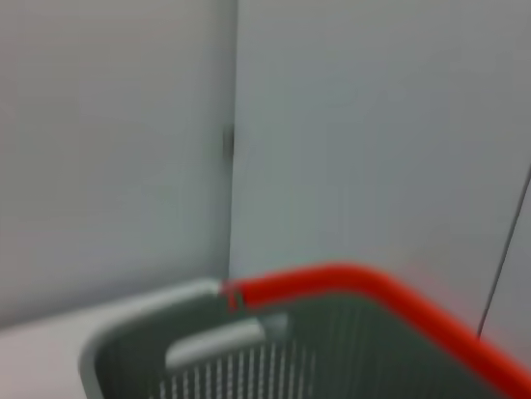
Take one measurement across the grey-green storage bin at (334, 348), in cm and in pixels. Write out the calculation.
True size ≈ 29.7 cm
Edges: (80, 364), (514, 364)
Size in pixels = 514 - 80 = 434 px
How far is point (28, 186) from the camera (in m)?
0.609
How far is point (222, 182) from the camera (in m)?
0.738
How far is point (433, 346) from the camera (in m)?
0.462
